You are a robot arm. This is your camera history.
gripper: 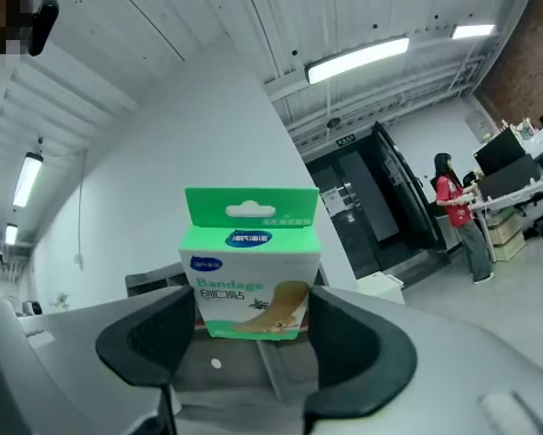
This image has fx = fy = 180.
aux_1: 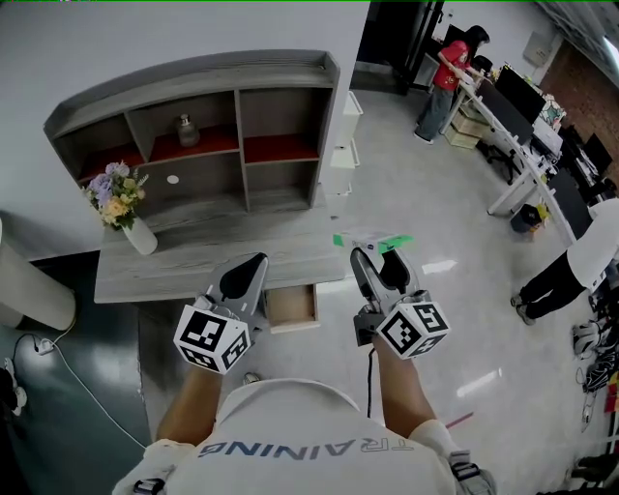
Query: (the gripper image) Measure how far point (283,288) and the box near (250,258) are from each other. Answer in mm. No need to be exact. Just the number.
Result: 27
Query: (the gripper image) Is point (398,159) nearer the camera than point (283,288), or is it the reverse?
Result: point (283,288)
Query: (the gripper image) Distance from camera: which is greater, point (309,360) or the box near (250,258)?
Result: point (309,360)
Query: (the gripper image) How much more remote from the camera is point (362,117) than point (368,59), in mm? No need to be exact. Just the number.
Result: 1564
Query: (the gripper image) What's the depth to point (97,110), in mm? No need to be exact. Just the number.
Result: 1012
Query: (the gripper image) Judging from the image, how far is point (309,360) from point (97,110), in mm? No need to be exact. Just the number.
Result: 2361
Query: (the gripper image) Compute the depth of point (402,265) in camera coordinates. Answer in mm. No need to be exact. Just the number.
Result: 2629
